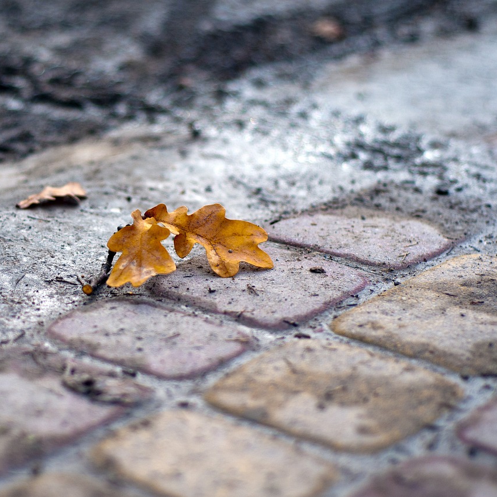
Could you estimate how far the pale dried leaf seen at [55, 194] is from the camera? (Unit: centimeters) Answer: around 79.6cm
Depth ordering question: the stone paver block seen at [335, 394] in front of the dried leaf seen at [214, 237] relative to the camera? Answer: yes
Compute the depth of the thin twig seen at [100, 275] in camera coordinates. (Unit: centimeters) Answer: around 66.0cm
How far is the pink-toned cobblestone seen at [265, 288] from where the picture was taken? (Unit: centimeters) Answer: around 65.6cm
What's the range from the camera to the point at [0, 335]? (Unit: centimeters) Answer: around 60.0cm
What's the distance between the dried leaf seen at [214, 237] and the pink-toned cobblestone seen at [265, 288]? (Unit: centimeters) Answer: around 5.6cm
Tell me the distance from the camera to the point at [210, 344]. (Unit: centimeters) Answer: around 59.2cm
